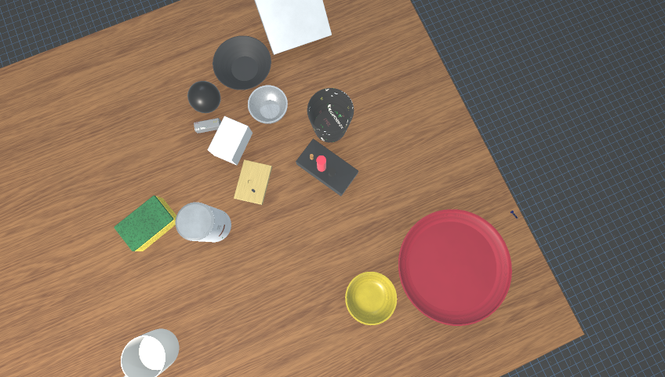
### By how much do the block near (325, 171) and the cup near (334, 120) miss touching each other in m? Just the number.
0.01

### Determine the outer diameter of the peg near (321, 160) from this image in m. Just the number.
0.02

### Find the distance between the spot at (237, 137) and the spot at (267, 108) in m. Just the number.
0.10

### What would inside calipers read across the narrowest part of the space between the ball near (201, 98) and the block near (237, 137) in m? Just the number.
0.03

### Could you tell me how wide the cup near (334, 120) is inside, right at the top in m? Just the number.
0.08

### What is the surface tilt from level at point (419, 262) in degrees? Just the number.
0

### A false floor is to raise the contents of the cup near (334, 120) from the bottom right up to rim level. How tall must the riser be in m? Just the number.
0.09

